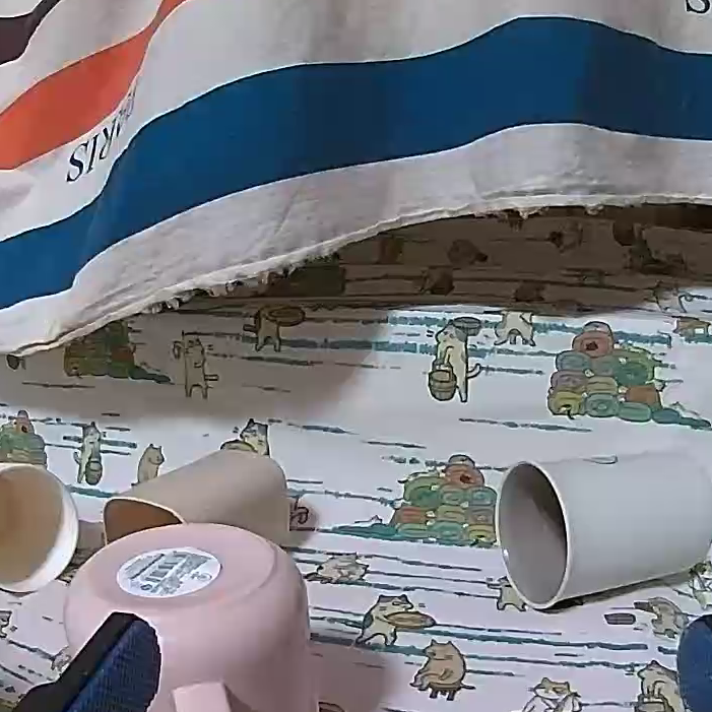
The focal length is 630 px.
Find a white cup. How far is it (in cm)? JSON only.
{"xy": [581, 528], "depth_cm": 29.6}
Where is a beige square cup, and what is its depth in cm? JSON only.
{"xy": [231, 487], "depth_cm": 33.8}
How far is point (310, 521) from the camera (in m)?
0.430
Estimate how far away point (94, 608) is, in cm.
16.2
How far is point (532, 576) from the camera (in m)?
0.355
